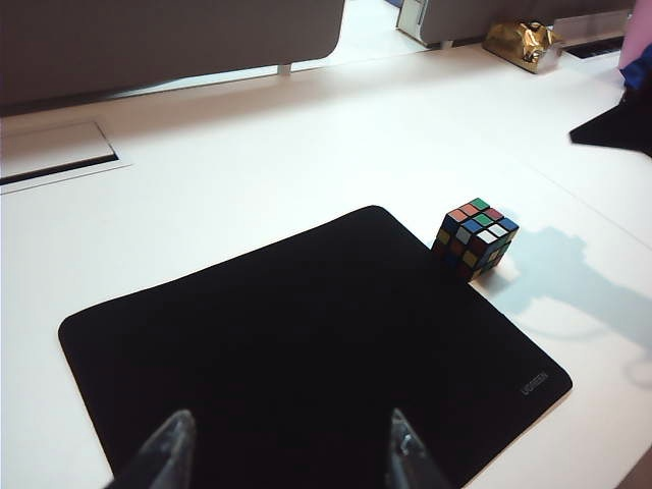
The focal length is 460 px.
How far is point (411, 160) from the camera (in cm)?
66.0
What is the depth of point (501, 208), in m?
0.611
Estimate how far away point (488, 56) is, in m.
1.006
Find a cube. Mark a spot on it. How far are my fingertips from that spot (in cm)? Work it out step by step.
Where the fingertips would meet: at (289, 431), depth: about 9.5 cm
Cube: at (474, 238), depth: about 47.1 cm
Ahead = object depth - fingertip depth = 47.1 - 9.5 = 37.6 cm
Right of the fingertips: about 15.1 cm
Down from the fingertips: about -4.5 cm
Total distance = sqrt(ahead^2 + right^2 + down^2) = sqrt(37.6^2 + 15.1^2 + (-4.5)^2) = 40.8 cm
